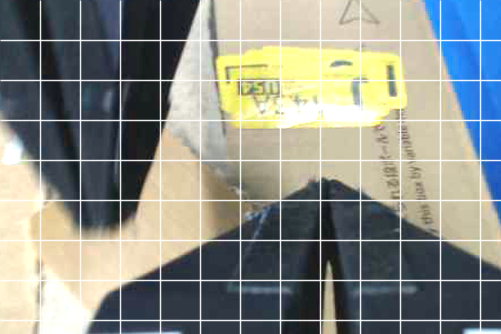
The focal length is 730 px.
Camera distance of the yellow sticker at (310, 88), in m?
0.240 meters
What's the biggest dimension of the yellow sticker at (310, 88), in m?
0.061 meters
